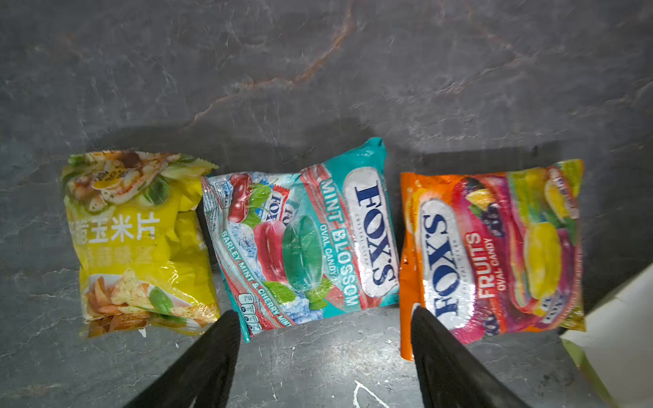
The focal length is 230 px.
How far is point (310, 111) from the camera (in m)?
0.20
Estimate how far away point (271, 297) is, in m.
0.18
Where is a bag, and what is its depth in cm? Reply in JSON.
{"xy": [302, 235], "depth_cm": 17.3}
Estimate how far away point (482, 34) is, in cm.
19.7
